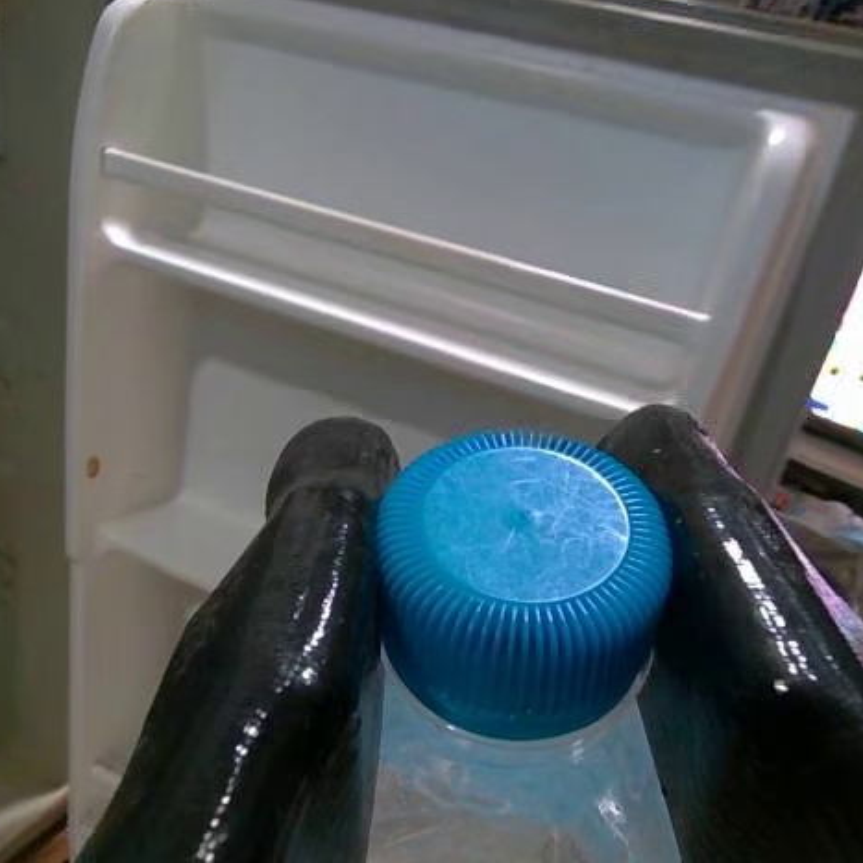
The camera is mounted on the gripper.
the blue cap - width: 1.0 inches
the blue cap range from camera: 2.8 inches
